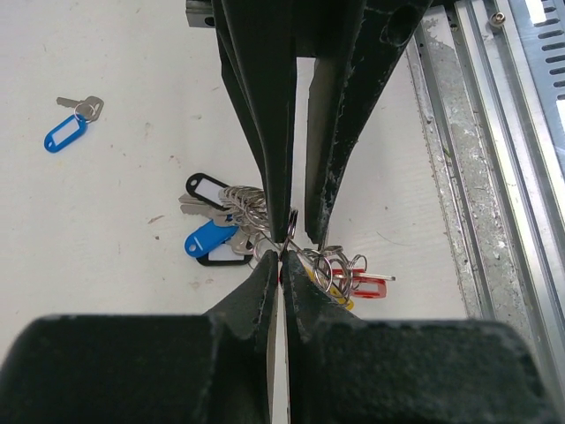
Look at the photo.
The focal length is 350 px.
<question>Would the gripper have to move left or right to meet the blue tag at (x=73, y=127)?</question>
<answer>left</answer>
<question>Estimate how much forward motion is left before the fingertips come level with the blue tag at (x=73, y=127). Give it in millimeters. Digits only.</question>
<answer>190</answer>
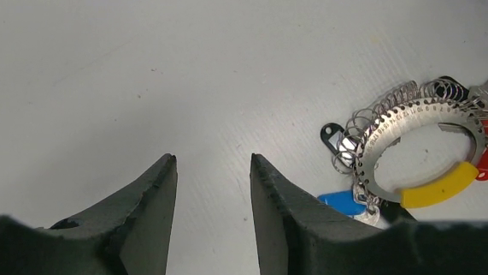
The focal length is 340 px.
<question>Would the gripper have to move left or right to meet the blue tag at (x=340, y=200)?</question>
<answer>right</answer>
<question>Estimate how much forward motion is left before the fingertips come level with the blue tag at (x=340, y=200). Give it in millimeters. Digits only.</question>
<answer>56</answer>
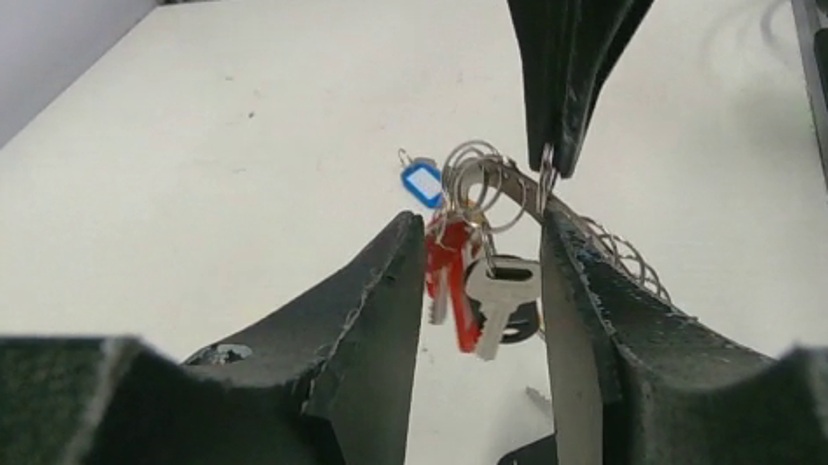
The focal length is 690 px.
<question>Would the gripper have to move left or right to meet the blue tag at (x=420, y=175)?</question>
<answer>left</answer>
<question>Estimate how much forward motion is left before the fingertips come level with the blue tag at (x=420, y=175). Give it in millimeters. Digits only.</question>
<answer>208</answer>
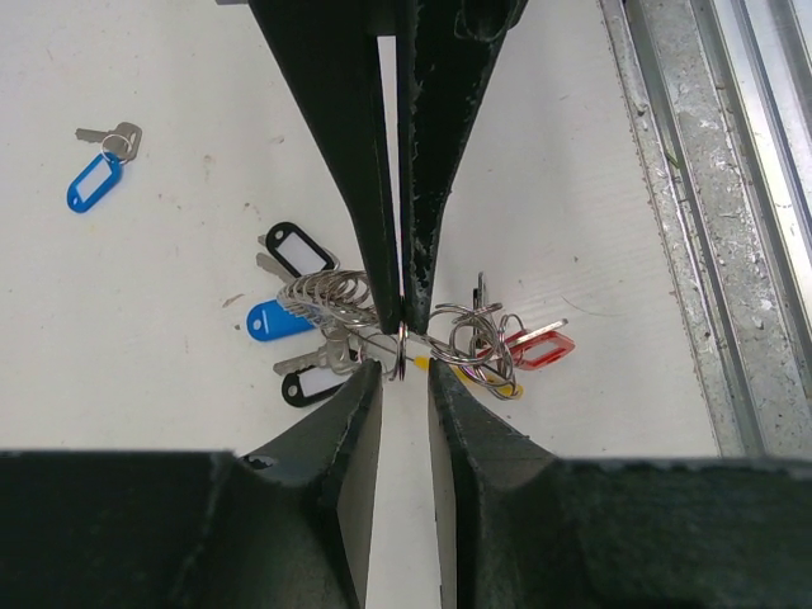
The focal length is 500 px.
<question>Would the gripper have to move left or right to meet the blue-tagged key at (x=269, y=322)?</question>
<answer>left</answer>
<question>Estimate how much forward motion is left before the fingertips come level with the blue-tagged key at (x=269, y=322). Give it in millimeters. Digits only.</question>
<answer>91</answer>
